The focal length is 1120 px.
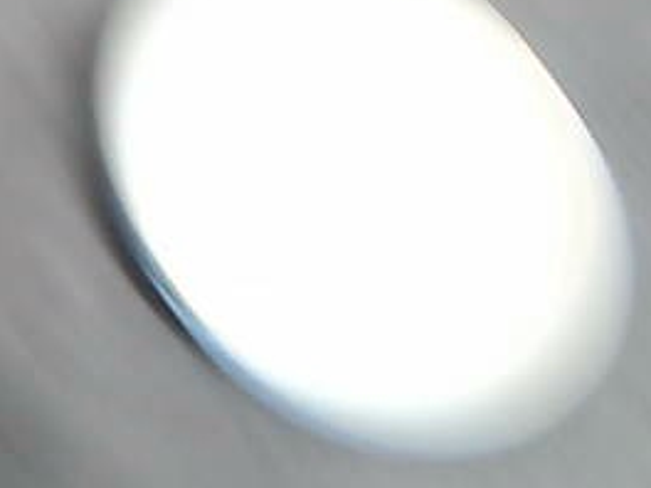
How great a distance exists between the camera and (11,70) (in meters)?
0.42

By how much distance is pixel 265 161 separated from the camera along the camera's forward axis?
17.11 inches

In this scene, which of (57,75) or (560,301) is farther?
(560,301)

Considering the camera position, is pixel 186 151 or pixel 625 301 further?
pixel 625 301

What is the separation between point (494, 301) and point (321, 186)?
82 millimetres

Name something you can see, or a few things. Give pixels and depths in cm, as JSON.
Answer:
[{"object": "white plate", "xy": [358, 186], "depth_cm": 44.8}]

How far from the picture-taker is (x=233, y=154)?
0.43 meters

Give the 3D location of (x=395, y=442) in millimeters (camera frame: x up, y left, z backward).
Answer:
(-72, -26, -407)

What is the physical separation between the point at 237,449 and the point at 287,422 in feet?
0.07

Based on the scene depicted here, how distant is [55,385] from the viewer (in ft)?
1.21

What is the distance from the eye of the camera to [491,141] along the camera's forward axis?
1.571ft

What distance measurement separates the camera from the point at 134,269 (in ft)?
1.31

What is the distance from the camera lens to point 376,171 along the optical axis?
45.4 cm

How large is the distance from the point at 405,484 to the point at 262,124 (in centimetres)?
14.9

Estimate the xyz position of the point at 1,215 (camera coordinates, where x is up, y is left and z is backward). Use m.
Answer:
(0.010, 0.114, -0.389)

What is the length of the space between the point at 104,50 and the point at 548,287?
19.8 cm

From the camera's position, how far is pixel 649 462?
1.461ft

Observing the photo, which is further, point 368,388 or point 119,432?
point 368,388
